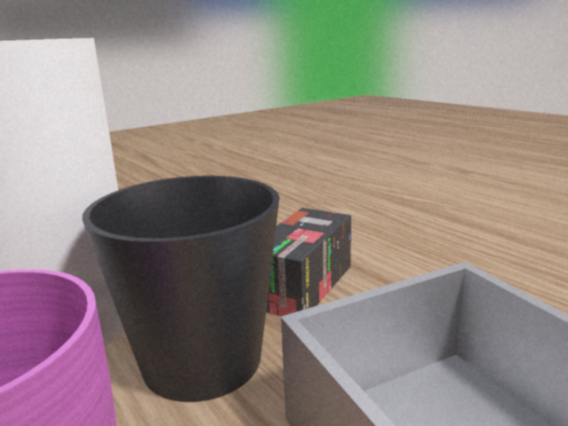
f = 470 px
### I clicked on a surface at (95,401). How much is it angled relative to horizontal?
89 deg

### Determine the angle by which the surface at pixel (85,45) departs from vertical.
0 deg

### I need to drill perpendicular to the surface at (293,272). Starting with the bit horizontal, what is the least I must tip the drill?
0 deg

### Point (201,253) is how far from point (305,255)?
3.9 inches

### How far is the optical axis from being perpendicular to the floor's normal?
21 deg

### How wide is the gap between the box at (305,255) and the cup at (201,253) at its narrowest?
0.6 inches

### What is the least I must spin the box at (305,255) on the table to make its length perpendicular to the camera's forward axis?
61 deg

